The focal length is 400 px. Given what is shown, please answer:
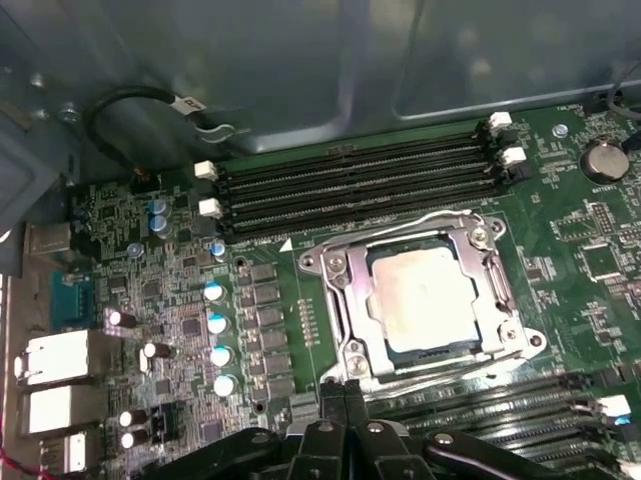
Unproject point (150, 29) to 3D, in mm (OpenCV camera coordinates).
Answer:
(-56, -72, 132)

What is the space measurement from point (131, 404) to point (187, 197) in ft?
0.326

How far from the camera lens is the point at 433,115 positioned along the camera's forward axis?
0.207m

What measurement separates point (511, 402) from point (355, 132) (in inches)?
5.80

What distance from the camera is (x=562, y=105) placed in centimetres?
21.9

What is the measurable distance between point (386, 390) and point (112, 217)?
0.510ft

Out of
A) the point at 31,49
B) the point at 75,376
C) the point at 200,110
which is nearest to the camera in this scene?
the point at 31,49

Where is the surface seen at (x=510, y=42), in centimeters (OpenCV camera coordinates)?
(8.2, -8.6, 16.7)

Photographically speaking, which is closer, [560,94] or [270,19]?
[270,19]

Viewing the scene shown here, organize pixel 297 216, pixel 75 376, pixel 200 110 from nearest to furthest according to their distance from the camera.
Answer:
pixel 75 376, pixel 200 110, pixel 297 216

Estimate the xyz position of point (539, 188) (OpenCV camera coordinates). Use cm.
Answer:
(11.3, -2.9, 20.2)

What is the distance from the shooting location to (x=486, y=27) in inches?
6.17

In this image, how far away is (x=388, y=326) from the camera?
0.173 metres

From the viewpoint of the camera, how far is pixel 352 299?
17.9 centimetres

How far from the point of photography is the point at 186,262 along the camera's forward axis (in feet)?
0.625

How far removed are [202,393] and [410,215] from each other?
127mm

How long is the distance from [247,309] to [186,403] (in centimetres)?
4.8

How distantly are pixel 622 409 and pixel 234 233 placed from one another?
176 mm

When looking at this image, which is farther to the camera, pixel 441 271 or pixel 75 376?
pixel 441 271

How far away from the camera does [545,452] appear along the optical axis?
159 millimetres

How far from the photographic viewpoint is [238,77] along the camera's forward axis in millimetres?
161

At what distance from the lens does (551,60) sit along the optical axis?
0.604 feet
